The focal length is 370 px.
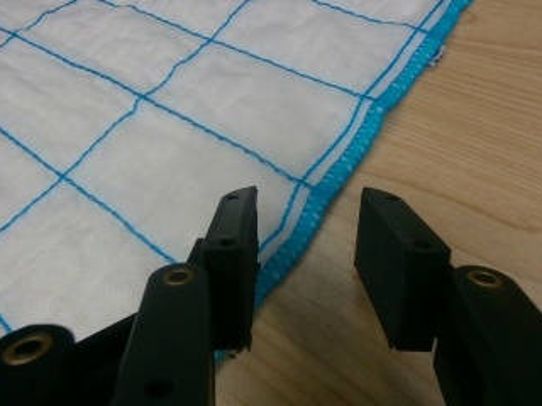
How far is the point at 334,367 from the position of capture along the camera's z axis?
0.322 feet

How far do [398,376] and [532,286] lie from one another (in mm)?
47

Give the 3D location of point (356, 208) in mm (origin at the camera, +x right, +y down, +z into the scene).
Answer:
(28, 2, 121)

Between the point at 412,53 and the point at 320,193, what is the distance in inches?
3.07

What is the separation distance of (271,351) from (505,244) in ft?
0.25

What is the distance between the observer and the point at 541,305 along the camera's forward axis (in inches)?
3.94

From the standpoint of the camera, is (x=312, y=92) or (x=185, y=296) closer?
(x=185, y=296)

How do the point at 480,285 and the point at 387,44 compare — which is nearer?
the point at 480,285

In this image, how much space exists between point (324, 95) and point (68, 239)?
0.11 metres

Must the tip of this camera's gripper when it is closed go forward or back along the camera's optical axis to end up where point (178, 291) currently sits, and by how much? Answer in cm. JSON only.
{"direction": "back", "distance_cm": 4.8}

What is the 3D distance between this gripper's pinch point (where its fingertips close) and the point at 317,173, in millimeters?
24

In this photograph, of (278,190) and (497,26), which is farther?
(497,26)

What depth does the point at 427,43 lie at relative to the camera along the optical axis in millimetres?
153

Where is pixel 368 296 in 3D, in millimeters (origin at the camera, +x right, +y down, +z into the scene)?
(28, 27, 107)

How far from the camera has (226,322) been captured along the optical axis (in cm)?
7.5

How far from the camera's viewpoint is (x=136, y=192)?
134 millimetres

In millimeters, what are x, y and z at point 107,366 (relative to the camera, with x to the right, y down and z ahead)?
(-28, 28, 62)

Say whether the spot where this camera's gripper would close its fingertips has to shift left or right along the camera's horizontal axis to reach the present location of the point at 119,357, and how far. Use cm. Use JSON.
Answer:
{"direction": "left", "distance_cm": 3.6}

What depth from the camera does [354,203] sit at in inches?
4.82

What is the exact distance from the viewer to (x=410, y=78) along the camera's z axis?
0.480 ft

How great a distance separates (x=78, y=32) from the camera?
19.0cm

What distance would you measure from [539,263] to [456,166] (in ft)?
0.13

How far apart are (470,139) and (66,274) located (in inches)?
5.71

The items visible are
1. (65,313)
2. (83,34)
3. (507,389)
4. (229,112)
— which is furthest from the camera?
(83,34)

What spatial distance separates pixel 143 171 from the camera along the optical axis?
139 mm

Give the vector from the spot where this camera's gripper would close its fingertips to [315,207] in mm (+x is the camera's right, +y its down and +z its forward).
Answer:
(6, -5, 9)

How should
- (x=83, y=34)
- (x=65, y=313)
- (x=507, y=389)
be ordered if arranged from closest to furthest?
(x=507, y=389) < (x=65, y=313) < (x=83, y=34)
